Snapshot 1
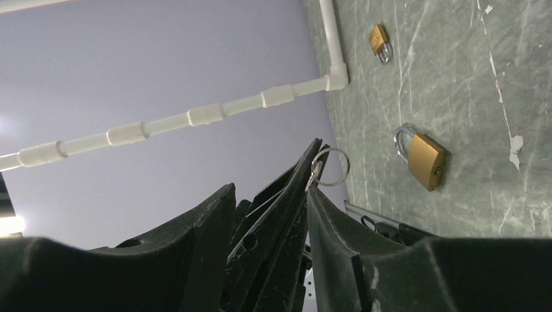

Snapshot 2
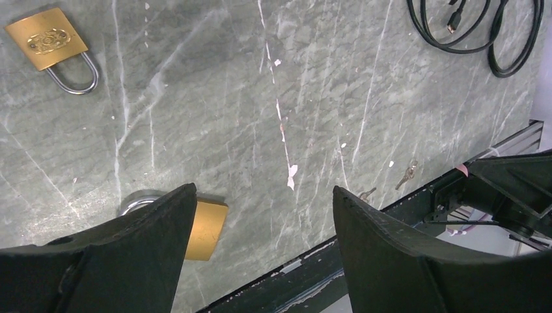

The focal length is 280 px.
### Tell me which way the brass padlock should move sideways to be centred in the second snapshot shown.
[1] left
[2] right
2

